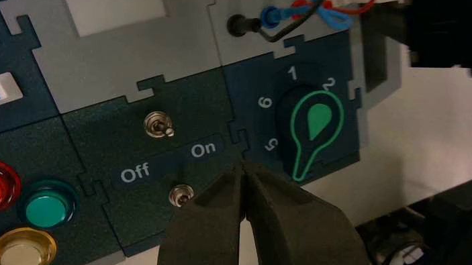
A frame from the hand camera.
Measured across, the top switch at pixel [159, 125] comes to 1.8cm.
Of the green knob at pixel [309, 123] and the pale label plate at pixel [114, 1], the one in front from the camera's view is the pale label plate.
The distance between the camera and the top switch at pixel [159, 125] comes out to 18.1cm.
